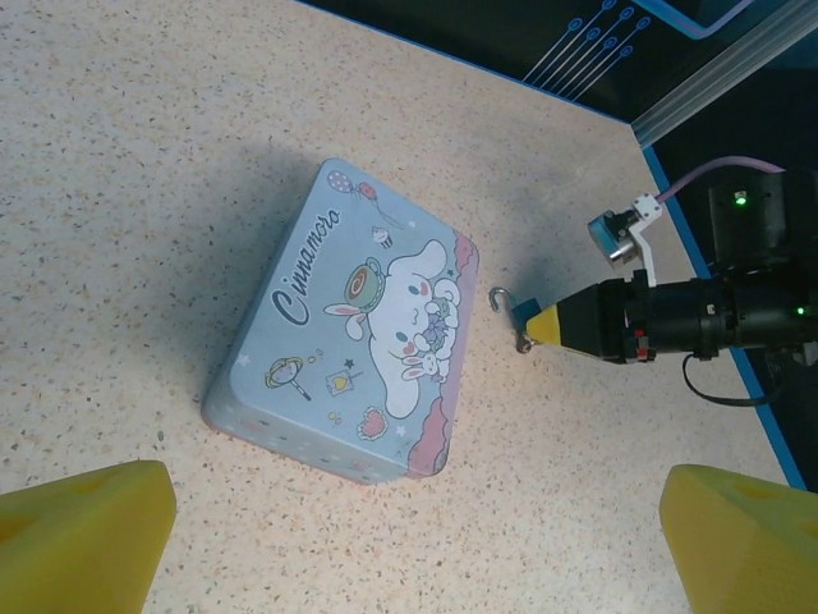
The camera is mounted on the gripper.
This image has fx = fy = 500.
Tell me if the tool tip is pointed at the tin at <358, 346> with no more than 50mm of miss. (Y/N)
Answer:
N
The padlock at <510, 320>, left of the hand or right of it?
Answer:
The side of the gripper that the padlock at <510, 320> is on is the right.
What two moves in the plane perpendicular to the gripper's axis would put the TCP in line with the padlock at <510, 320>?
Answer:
Aligning the claw with the padlock at <510, 320> in the gripper frame takes 8.7cm to the right and 15.0cm down.
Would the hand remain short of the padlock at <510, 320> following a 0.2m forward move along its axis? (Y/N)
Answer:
Y
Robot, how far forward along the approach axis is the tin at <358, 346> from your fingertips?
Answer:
Along the gripper's pointing direction, the tin at <358, 346> lies ahead of the fingertips by 17.0cm.
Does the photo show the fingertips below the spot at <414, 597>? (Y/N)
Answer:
N.
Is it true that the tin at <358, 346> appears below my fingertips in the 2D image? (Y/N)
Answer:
N.
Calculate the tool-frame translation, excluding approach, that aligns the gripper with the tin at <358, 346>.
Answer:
The alignment correction needed for the tin at <358, 346> in gripper coordinates is 3.3cm to the left and 7.3cm down.
